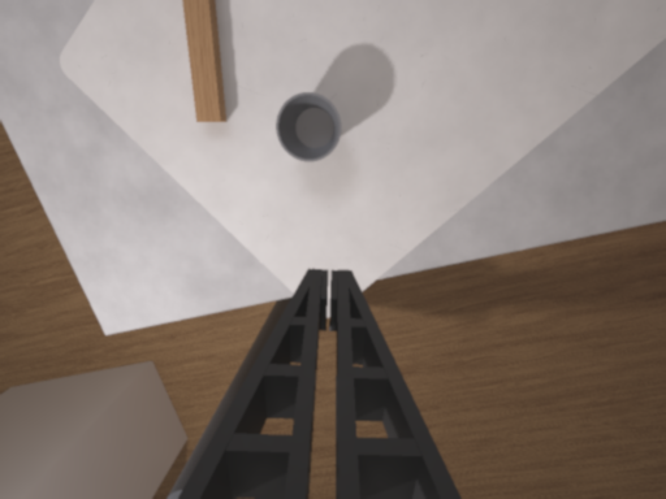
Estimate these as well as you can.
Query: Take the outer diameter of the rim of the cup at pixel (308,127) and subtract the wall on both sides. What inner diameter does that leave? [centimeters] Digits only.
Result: 5.2
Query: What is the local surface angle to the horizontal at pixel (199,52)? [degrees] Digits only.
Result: 0
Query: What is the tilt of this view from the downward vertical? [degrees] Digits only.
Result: 19
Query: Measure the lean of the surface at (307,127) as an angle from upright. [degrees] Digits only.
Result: 90
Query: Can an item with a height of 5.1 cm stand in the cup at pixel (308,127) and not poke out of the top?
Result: no
